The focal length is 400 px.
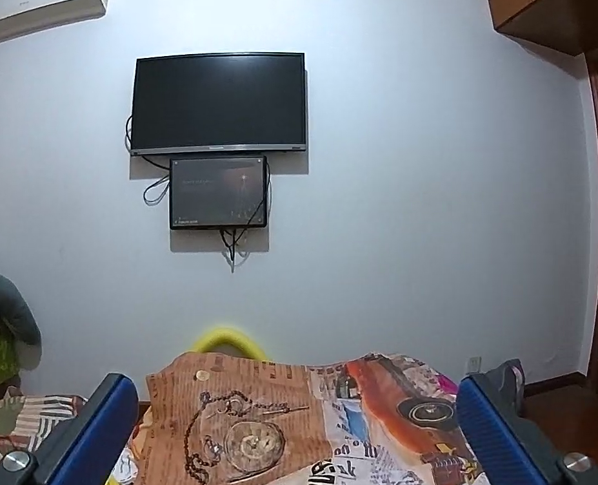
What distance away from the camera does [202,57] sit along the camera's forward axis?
4.986ft

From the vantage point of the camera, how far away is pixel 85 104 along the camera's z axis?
1523 millimetres

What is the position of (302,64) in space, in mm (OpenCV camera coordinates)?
(14, -761, 1576)

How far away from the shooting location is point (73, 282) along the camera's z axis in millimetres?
1541

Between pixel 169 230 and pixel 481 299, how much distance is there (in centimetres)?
149.3

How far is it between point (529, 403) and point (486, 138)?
1448mm

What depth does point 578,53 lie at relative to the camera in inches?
69.90

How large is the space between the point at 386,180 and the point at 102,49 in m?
1.451

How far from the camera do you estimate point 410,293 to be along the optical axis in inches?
68.97

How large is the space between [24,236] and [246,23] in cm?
139.5

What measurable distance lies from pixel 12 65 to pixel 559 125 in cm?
293.2

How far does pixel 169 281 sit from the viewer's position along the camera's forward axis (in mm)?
1605

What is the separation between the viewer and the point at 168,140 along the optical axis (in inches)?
59.49

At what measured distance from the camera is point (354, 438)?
29.14 inches

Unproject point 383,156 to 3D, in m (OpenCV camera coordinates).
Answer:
(0.373, -0.385, 1.707)

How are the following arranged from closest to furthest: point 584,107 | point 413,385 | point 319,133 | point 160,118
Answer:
point 413,385 → point 160,118 → point 319,133 → point 584,107

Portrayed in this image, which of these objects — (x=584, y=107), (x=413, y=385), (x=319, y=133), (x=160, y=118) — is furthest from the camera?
(x=584, y=107)

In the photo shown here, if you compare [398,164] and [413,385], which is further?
[398,164]

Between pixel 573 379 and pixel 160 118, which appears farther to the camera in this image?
pixel 573 379

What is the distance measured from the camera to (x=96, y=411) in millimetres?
93

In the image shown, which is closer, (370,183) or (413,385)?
(413,385)

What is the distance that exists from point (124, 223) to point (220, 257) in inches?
17.58

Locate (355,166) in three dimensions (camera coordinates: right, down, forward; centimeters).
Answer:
(24.2, -33.1, 169.2)
